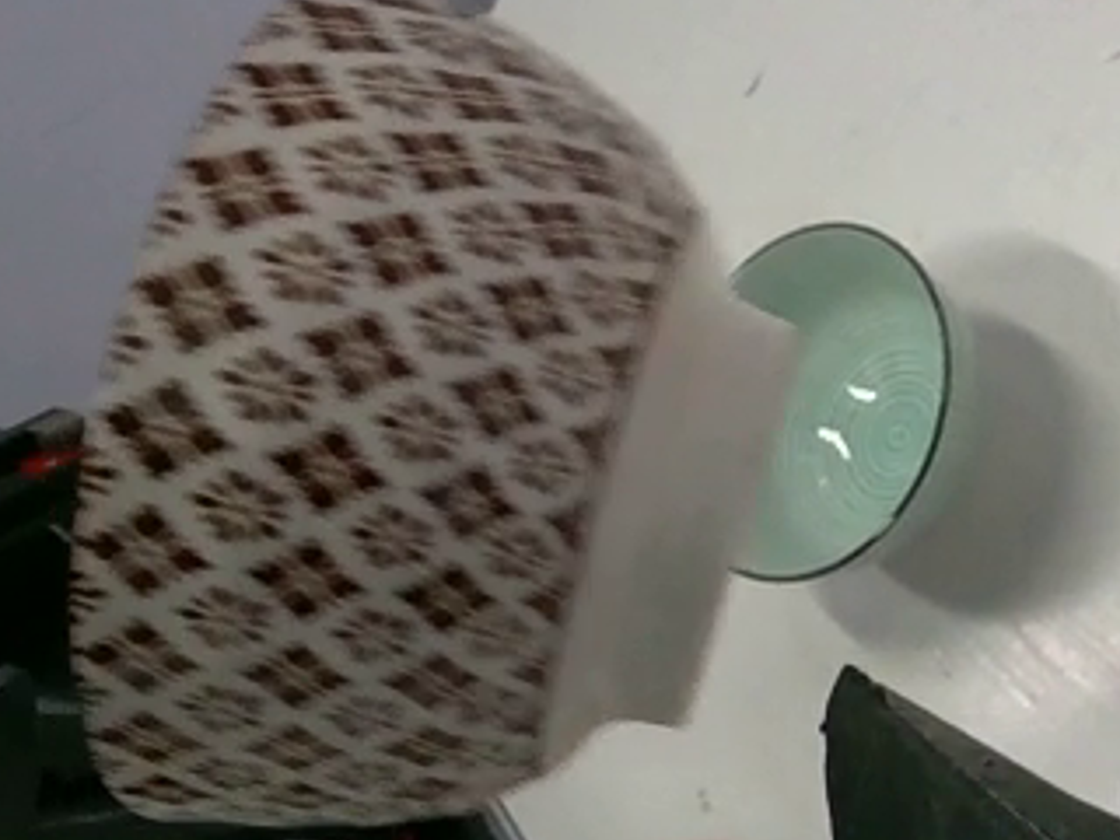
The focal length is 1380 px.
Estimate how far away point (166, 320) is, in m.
0.131
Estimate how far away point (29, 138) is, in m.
0.719
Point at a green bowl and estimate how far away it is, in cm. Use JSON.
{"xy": [862, 418], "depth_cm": 43.5}
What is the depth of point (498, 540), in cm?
13.5
